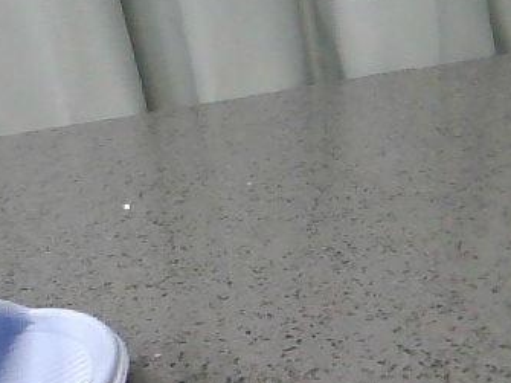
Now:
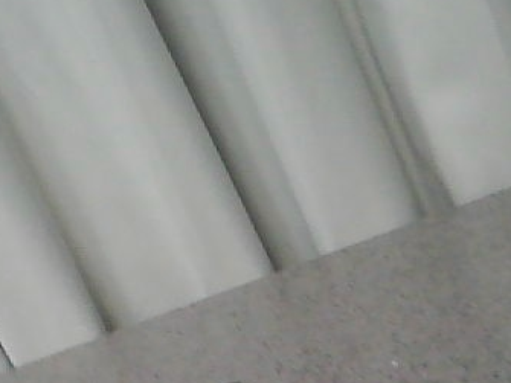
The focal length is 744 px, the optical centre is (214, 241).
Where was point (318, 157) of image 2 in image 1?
out of view
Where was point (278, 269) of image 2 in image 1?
[152, 109]
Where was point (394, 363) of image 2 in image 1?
[249, 186]
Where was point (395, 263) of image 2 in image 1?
[274, 115]
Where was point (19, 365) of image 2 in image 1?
out of view
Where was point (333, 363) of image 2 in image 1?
[186, 182]
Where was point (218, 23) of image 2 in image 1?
out of view
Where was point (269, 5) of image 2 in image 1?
out of view
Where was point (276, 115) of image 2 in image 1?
out of view
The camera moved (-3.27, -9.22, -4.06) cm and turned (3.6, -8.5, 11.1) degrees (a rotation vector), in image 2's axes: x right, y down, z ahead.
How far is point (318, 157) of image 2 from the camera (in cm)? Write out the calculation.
Match in image 1: out of view, so can't triangulate
Depth by eye ~ 64.3 cm
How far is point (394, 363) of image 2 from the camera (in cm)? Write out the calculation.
Match in image 1: (249, 186)
Lens distortion: small
Corrected for the turn = (249, 186) rotated by (-3.6, 8.5, -11.1) degrees = (353, 216)
Shift in y = 216 - 363 = -147 px
Pixels from centre = 216 - 241 = -25 px
Depth = (focal length * move down - pixels from centre * move ahead) / shift = (744 * (-9.22) - (-25) * (-4.06)) / (-147) = (-6859.68 - 101.5) / (-147) = -6961.18 / (-147) = 47.4 cm
